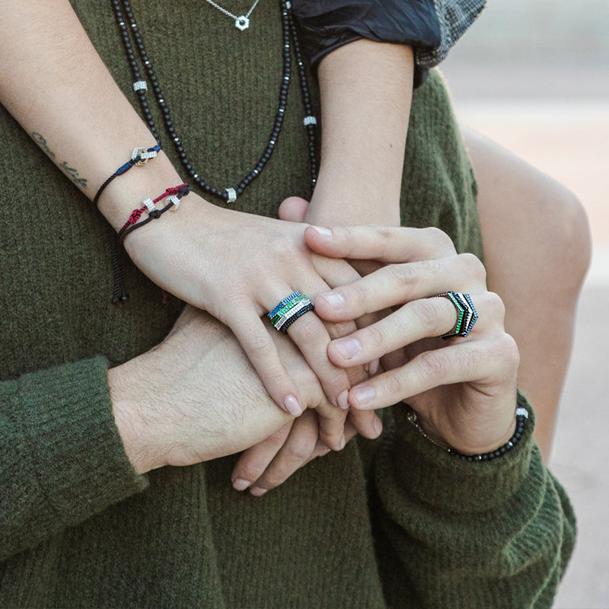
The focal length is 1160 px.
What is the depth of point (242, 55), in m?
0.758
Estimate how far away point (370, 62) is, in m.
0.775
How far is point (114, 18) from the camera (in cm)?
72.1
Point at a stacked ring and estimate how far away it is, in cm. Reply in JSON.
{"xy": [461, 314], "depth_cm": 69.3}
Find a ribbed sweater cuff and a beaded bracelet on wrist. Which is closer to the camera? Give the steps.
Ribbed sweater cuff: pixel (74, 440), depth ~ 64.0 cm
Beaded bracelet on wrist: pixel (483, 455), depth ~ 75.6 cm
Compare the depths: 64.0 < 75.6
Closer: ribbed sweater cuff
